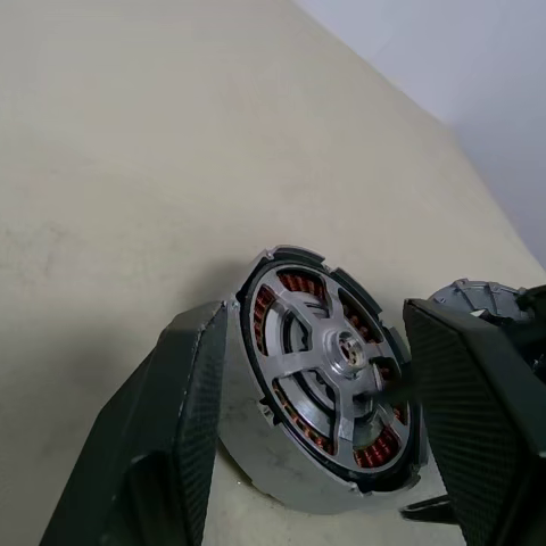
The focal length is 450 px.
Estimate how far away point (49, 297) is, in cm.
12.3
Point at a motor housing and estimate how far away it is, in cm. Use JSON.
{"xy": [289, 488], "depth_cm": 12.3}
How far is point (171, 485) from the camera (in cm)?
6.1
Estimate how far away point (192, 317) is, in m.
0.093
